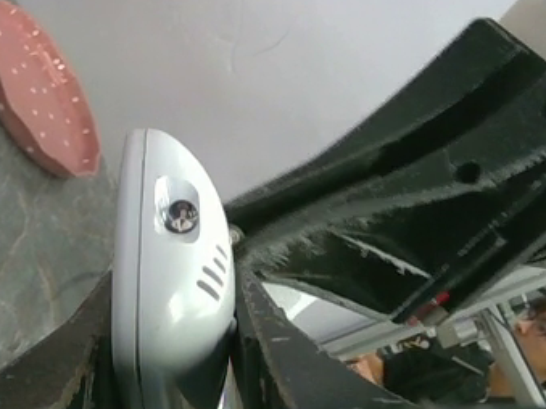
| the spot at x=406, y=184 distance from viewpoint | 206mm. |
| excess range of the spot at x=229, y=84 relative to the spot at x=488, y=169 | 575mm. |
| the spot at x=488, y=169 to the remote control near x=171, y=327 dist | 145mm. |
